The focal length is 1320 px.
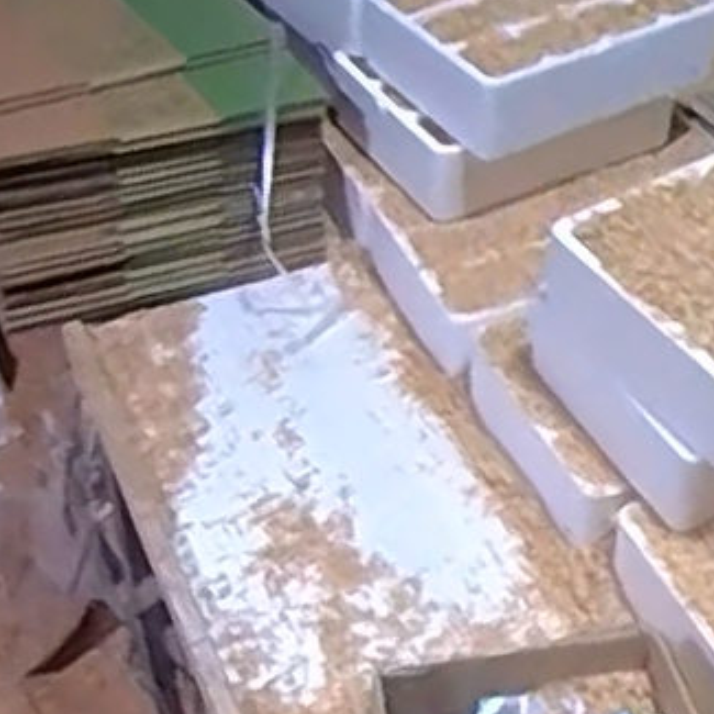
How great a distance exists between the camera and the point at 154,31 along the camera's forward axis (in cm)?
112.2

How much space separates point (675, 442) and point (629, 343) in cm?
7.0

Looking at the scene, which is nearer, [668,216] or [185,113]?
[668,216]

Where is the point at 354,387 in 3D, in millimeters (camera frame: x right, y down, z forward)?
(-1, 24, 1029)

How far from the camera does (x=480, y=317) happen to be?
3.211 ft

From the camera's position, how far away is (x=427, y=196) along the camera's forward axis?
1.08 m

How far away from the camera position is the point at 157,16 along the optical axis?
1.15m

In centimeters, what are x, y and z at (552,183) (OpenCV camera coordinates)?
(16.2, -14.4, 108.3)

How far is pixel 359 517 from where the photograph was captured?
93.0 cm

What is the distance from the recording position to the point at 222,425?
3.302ft

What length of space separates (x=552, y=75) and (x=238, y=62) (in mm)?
271

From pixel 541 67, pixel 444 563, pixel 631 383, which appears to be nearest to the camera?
pixel 631 383

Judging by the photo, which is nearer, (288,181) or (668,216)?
(668,216)

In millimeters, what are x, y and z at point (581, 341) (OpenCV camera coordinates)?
(150, -10, 874)

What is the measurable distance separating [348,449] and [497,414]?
11.5 centimetres

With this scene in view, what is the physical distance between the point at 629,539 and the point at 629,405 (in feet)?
0.29

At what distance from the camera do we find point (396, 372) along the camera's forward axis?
1039 millimetres

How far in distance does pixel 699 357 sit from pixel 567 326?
15.6 centimetres

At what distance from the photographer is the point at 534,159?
1049mm

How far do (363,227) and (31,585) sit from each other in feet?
2.64

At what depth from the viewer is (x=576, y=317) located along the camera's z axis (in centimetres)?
87.0

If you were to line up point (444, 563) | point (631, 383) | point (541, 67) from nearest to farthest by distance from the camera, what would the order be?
point (631, 383), point (444, 563), point (541, 67)
